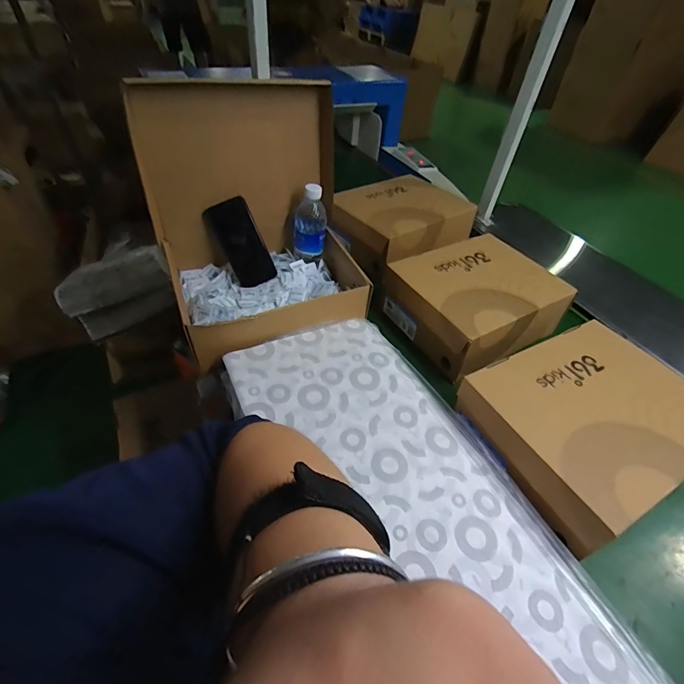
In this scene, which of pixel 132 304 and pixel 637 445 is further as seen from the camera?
pixel 132 304

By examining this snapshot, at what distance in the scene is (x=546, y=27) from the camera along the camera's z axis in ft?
2.419

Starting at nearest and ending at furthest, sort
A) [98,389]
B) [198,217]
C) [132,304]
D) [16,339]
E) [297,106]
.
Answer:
[297,106] → [198,217] → [132,304] → [16,339] → [98,389]

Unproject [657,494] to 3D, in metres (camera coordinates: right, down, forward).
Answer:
(0.370, 0.179, 0.444)

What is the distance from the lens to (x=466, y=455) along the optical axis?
52.0 cm

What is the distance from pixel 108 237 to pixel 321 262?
1.203 m

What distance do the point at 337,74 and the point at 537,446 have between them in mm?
1209

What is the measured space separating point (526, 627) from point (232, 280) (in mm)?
673

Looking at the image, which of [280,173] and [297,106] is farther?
[280,173]

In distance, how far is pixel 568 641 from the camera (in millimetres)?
377

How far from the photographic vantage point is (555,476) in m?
0.458

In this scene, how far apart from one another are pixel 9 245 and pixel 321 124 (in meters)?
1.012

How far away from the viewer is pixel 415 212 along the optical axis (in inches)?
32.98

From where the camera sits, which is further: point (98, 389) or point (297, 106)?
point (98, 389)

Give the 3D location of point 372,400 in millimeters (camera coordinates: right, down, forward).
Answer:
(45, 88, 567)

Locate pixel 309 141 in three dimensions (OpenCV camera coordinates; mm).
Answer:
(-60, -365, 688)

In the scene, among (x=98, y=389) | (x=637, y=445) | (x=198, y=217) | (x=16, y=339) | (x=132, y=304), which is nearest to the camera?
(x=637, y=445)

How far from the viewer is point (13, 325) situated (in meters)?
1.192

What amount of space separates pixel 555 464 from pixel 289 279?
1.725ft

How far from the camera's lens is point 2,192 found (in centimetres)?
98.7

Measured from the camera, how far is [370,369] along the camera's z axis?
609 millimetres

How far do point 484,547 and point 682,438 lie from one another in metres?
0.308

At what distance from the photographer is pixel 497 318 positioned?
66.4cm
